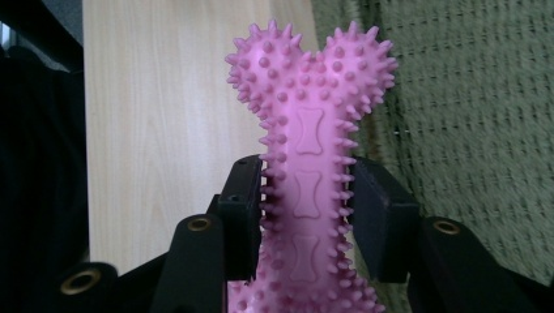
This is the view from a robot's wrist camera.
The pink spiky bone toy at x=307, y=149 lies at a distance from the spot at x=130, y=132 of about 0.259 m.
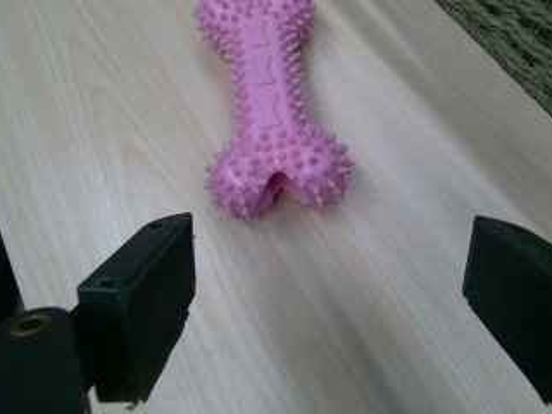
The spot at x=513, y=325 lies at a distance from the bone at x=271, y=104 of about 0.113 m.
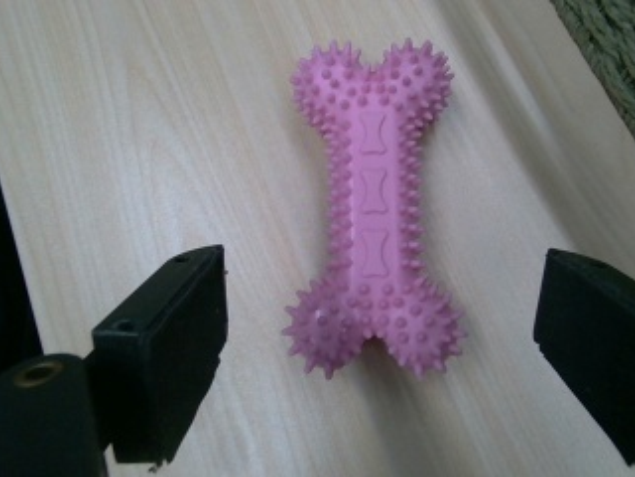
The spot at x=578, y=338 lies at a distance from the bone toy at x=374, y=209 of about 0.073 m.
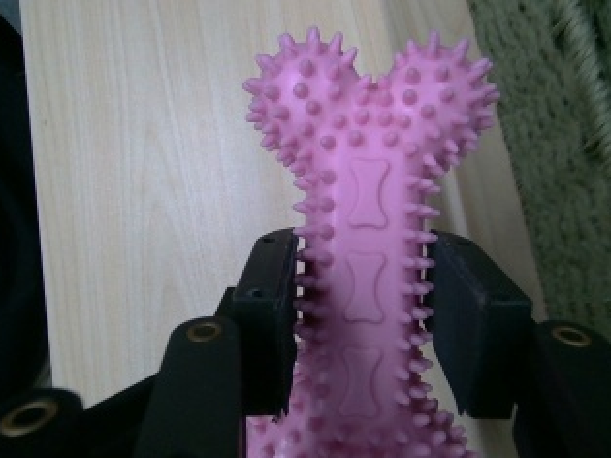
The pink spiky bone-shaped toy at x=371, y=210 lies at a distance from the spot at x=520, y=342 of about 0.033 m.
